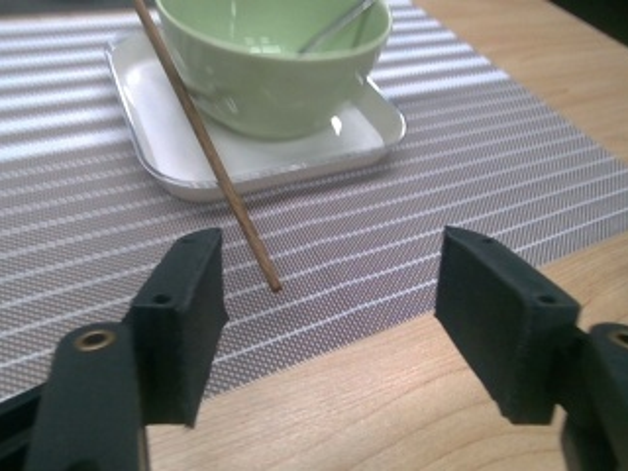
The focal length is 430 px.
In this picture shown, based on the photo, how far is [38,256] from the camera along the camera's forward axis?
0.173 m

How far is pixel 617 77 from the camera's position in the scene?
1.263 feet

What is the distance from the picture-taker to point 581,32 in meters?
0.441

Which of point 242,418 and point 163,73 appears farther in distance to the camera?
point 163,73

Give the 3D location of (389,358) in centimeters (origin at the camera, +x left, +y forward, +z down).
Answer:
(-3.0, 17.5, 5.0)

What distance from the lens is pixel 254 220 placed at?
208mm

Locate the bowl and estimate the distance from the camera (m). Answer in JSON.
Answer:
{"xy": [283, 67], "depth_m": 0.183}

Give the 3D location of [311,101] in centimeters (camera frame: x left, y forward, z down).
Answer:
(0.2, 20.9, -6.6)

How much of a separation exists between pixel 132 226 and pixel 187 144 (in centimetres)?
6.2

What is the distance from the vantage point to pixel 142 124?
0.768ft

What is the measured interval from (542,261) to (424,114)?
12.5cm

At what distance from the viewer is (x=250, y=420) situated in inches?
5.90

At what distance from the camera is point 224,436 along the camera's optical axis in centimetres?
14.5

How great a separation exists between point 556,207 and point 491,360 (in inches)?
8.17

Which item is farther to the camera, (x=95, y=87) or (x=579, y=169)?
(x=579, y=169)

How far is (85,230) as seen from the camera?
0.186 metres

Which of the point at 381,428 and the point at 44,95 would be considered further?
the point at 44,95

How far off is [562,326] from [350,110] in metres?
0.225
